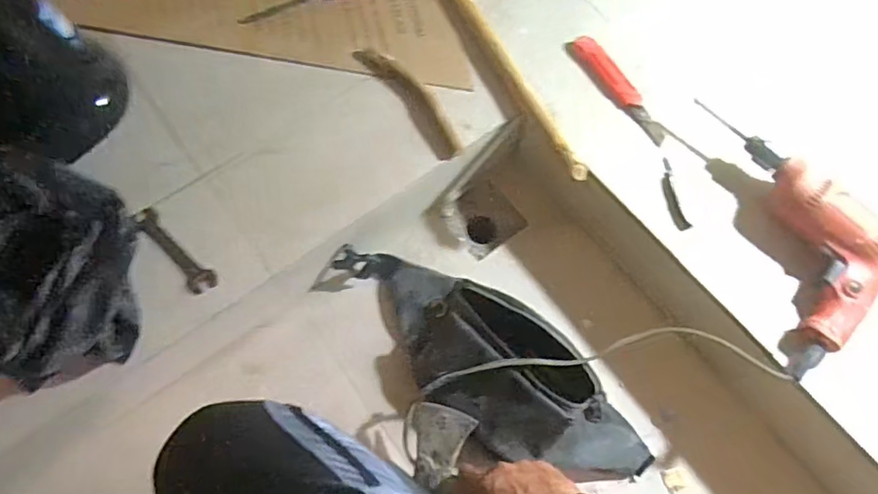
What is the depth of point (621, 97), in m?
0.769
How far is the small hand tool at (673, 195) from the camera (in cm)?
72.3
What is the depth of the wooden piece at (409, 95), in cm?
76.3
